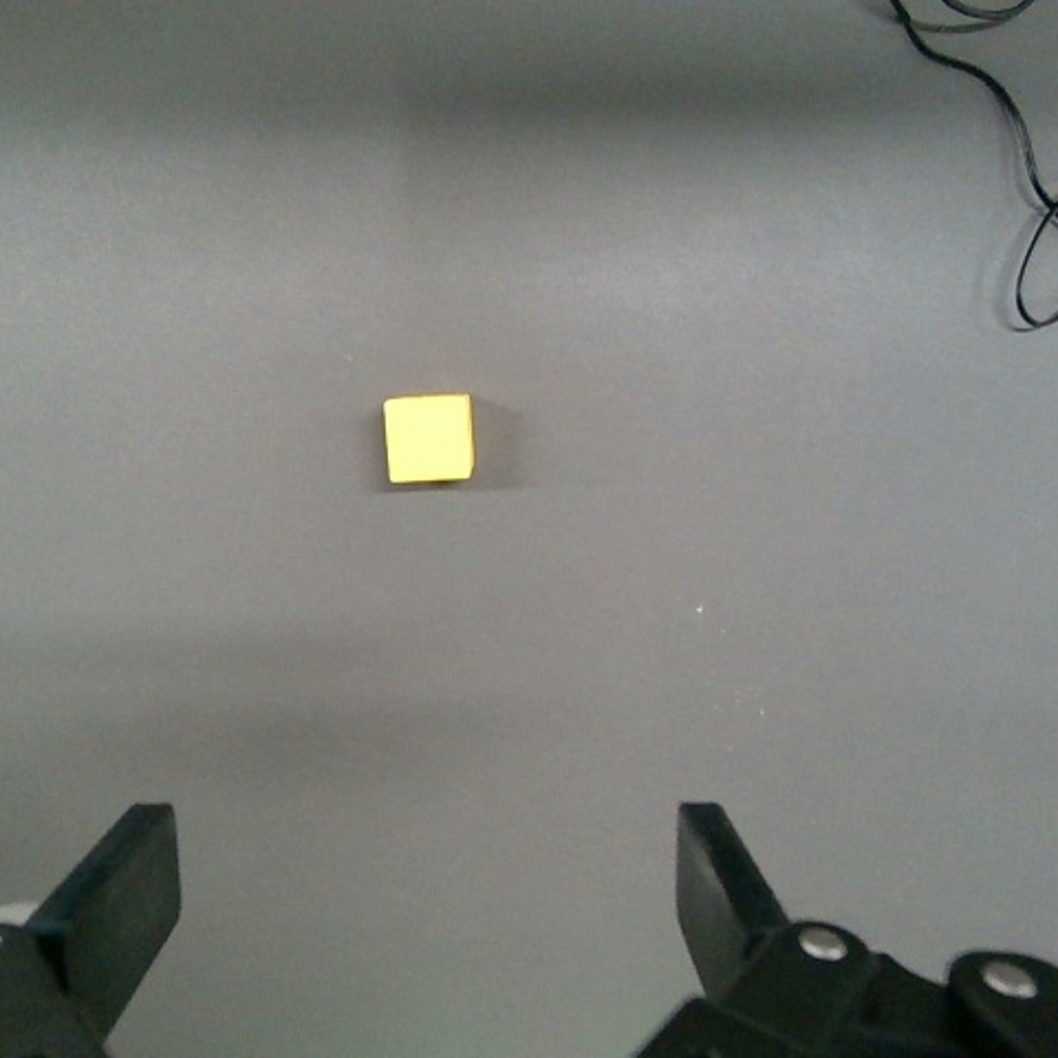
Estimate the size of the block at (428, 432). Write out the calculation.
Actual size: about 5.1 cm
Endpoints: (428, 395), (428, 481)
Size in pixels = 481 - 395 = 86 px
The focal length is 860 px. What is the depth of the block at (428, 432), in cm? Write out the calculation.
Distance = focal length * actual size / size in pixels = 860 * 5.1 / 86 = 51.0 cm
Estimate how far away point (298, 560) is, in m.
0.58
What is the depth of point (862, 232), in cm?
53.2
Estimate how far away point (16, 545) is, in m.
0.59
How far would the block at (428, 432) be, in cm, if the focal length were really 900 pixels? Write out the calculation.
Distance = focal length * actual size / size in pixels = 900 * 5.1 / 86 = 53.4 cm
